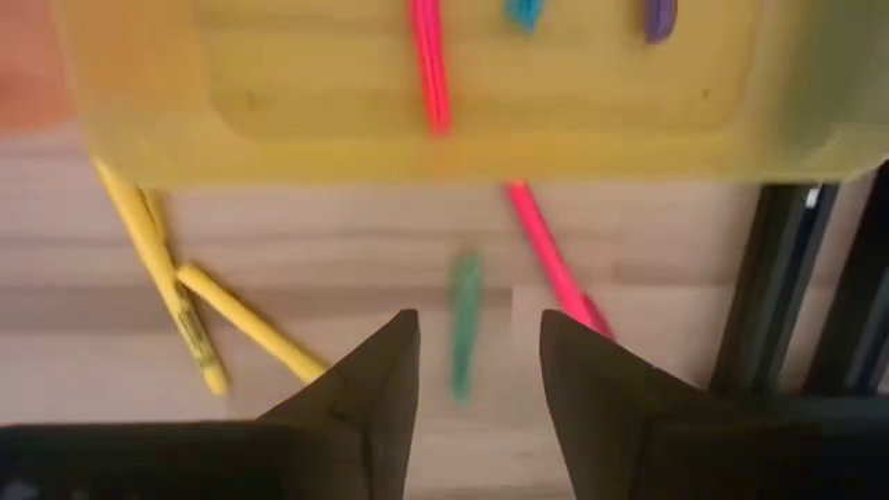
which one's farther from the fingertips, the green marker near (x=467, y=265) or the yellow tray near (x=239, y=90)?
yellow tray
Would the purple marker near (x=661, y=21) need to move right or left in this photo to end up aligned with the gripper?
left
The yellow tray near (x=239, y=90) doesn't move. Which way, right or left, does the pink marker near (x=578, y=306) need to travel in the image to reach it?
left
